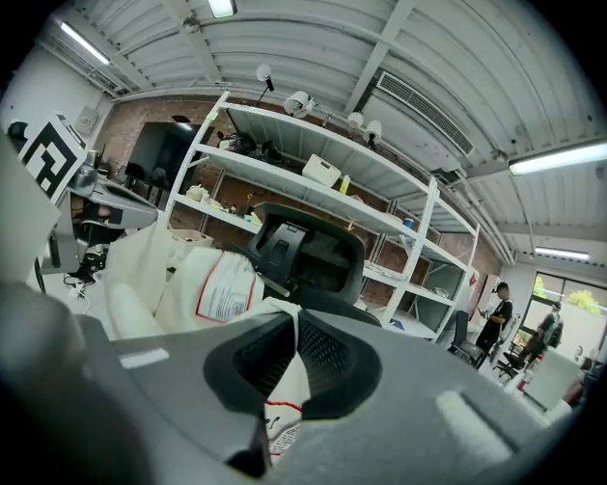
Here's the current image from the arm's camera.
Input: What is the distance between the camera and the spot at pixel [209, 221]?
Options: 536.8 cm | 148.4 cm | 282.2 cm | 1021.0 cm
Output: 148.4 cm
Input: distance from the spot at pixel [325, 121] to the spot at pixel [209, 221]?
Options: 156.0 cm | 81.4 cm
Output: 156.0 cm
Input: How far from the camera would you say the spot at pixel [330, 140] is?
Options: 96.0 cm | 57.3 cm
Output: 96.0 cm
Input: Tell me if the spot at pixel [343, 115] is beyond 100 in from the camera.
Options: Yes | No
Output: No
